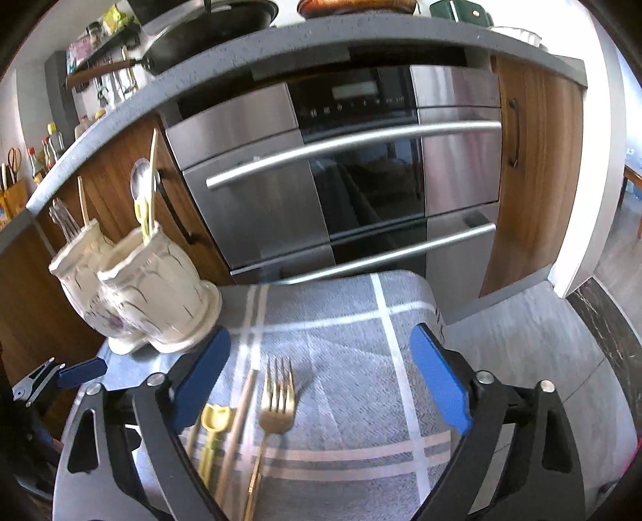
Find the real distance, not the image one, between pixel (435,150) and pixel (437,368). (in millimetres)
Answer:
399 millimetres
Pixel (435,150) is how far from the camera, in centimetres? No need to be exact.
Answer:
36 centimetres
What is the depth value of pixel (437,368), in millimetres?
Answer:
82 millimetres
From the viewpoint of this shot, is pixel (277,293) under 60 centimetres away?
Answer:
yep
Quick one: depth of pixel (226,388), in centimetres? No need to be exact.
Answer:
18 centimetres
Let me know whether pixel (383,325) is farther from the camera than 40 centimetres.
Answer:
nope
